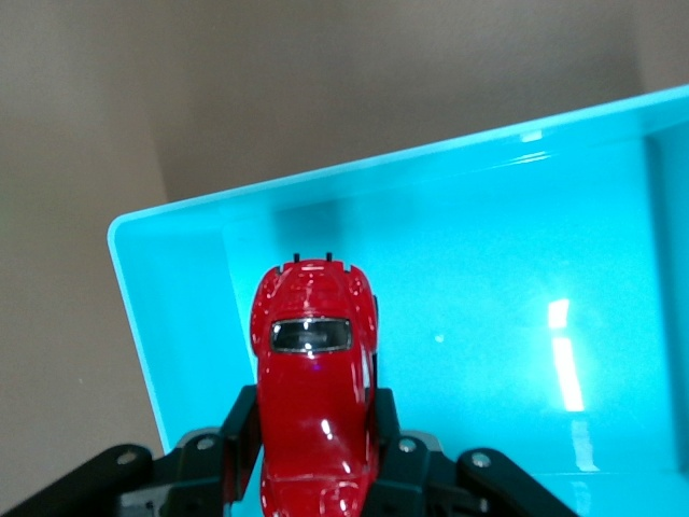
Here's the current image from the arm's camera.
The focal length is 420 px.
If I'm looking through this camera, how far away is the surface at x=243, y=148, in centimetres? 29.4 cm.
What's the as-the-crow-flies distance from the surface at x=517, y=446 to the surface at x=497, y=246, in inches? 5.4 in.
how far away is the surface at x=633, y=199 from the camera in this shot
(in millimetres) 241 mm.
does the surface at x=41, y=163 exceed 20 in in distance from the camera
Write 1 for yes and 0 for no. 0
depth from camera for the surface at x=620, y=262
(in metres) 0.247 m.
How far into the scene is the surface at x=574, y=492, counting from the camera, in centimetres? 26.4 cm.
